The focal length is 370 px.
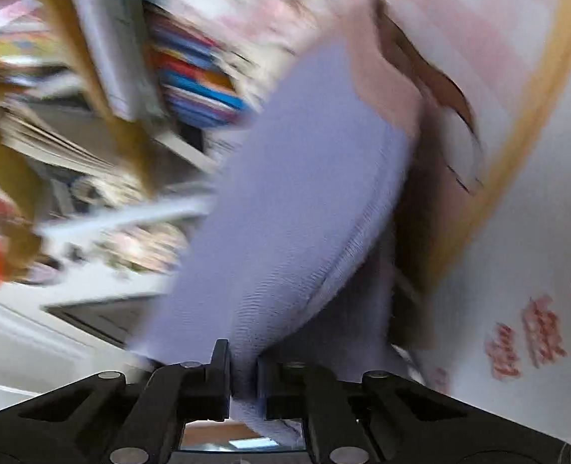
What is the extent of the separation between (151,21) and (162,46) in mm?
52

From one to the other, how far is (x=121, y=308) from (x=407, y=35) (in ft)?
7.152

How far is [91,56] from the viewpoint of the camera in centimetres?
43.3

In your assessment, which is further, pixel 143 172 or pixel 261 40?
pixel 143 172

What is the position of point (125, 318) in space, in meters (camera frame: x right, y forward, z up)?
(-1.025, 2.202, -0.552)

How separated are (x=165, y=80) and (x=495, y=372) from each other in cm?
59.6

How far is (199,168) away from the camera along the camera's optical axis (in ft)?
2.542

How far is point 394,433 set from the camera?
0.209 ft

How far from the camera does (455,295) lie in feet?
0.632

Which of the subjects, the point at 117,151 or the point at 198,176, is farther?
the point at 198,176

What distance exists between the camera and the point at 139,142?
0.640 meters

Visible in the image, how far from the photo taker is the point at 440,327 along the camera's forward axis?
0.702ft

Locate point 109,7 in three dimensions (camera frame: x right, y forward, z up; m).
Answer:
(-0.202, 0.359, 0.281)

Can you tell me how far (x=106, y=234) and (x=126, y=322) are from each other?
5.546ft

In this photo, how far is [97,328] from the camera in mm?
2276

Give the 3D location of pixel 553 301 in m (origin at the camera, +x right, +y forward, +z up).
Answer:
(0.099, 0.109, -0.023)

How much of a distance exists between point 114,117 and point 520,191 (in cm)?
55.6

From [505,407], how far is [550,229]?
0.084 metres

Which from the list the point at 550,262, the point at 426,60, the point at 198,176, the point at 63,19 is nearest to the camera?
the point at 550,262

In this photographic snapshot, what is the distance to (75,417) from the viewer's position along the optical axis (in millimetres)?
59

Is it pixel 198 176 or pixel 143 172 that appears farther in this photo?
pixel 198 176

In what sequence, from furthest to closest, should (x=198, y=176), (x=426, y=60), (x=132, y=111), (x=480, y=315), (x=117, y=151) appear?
1. (x=198, y=176)
2. (x=117, y=151)
3. (x=132, y=111)
4. (x=426, y=60)
5. (x=480, y=315)

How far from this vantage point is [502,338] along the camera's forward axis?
0.474 feet
